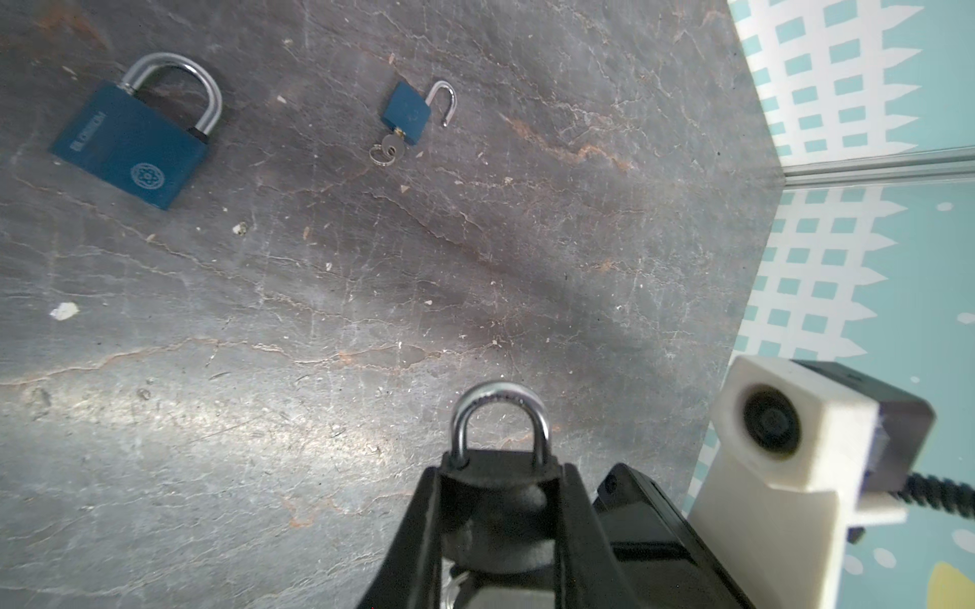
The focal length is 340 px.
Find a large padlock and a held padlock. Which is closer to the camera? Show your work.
Large padlock: at (131, 147), depth: about 14.3 cm
Held padlock: at (498, 394), depth: about 8.5 cm
Depths: 8.5 < 14.3
Closer to the camera: held padlock
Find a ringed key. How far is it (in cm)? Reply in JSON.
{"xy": [391, 147], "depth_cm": 21.5}
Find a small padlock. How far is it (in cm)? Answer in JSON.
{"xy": [405, 112], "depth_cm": 21.2}
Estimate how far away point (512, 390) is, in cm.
8.5
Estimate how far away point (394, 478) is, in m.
0.25
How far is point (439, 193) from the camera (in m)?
0.24
